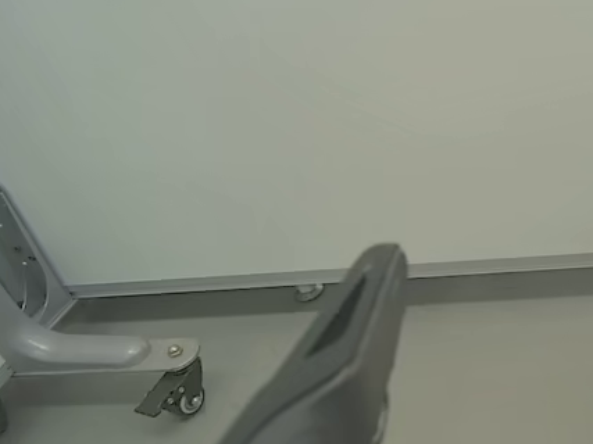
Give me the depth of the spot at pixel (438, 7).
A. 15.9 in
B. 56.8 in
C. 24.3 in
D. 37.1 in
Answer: C
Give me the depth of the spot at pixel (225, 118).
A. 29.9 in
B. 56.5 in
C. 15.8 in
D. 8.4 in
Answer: A
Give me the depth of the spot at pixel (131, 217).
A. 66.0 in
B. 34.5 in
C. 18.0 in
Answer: B
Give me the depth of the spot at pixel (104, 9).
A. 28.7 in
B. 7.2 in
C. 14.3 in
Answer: A
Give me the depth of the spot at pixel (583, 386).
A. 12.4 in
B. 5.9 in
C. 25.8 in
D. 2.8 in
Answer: C
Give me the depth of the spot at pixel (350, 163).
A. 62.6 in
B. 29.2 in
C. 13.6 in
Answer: B
